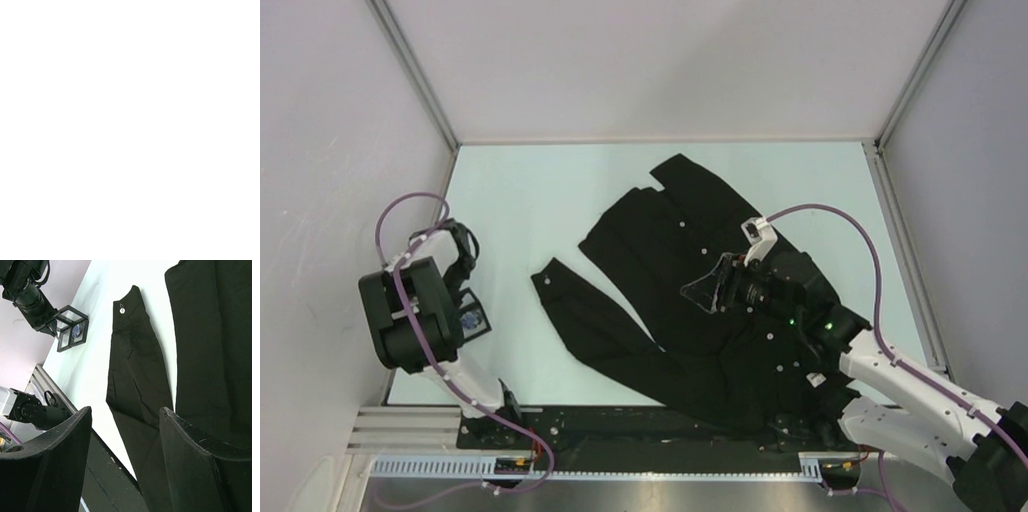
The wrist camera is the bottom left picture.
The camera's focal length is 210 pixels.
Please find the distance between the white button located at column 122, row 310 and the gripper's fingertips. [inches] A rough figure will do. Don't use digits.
Fifteen inches.

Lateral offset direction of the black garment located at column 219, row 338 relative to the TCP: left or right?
Right.

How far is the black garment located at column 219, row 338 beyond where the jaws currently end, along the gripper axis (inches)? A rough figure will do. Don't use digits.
Seven inches.

